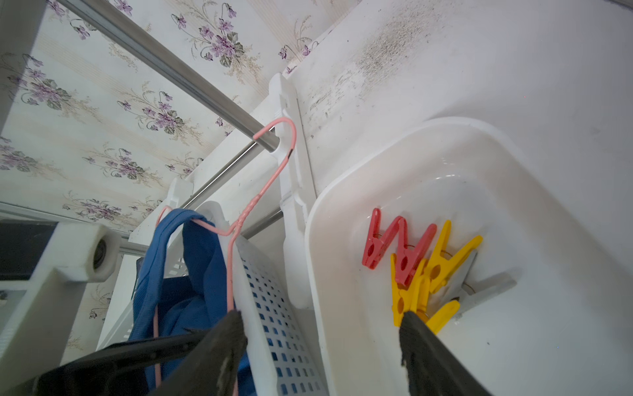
Prompt: Taking x to grow rightward, would the offset dx = x_centre - x_object for the glossy yellow clothespin at pixel (x=440, y=268) be positive or negative?
Response: negative

Prompt: In the camera's view, which way, left or right, should the glossy yellow clothespin at pixel (x=440, y=268) be pushed to move it toward the gripper?
Response: left

